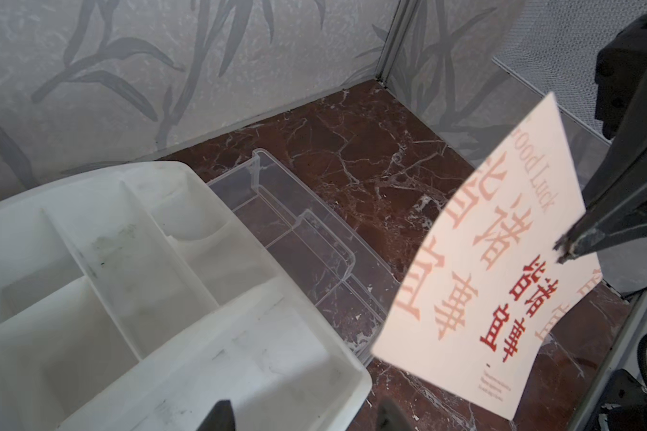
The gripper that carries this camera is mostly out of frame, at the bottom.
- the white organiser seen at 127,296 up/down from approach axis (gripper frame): down by 6.1 centimetres
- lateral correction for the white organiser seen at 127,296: left
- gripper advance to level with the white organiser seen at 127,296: 13.3 centimetres
